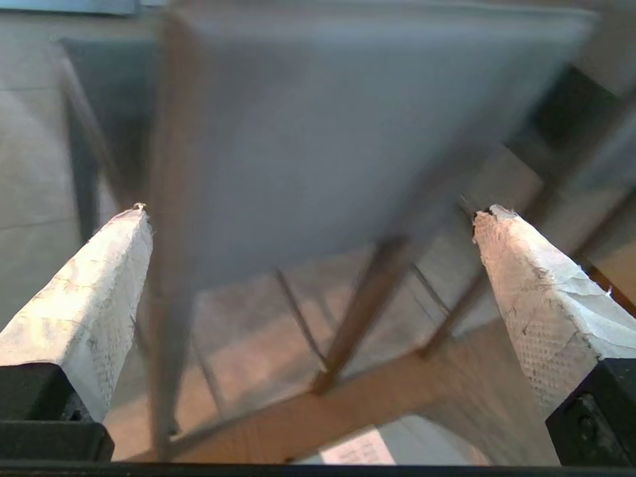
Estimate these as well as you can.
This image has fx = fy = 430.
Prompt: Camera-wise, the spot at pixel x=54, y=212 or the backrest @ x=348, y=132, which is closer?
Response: The backrest @ x=348, y=132.

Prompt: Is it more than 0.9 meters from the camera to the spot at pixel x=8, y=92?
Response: Yes.

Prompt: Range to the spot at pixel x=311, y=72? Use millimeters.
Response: 254 millimeters.

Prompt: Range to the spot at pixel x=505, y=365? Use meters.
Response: 1.133 meters.

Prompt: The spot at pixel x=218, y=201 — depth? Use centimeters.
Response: 29.9 centimeters.

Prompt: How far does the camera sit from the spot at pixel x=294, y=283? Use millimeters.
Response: 1101 millimeters.

